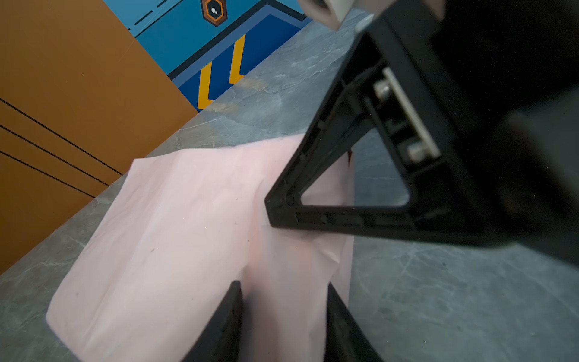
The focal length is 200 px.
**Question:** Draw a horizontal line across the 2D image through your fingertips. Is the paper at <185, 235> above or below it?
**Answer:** Above.

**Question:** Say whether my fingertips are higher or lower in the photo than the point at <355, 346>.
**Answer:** Higher.

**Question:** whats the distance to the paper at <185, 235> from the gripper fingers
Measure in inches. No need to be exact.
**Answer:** Roughly 3 inches.

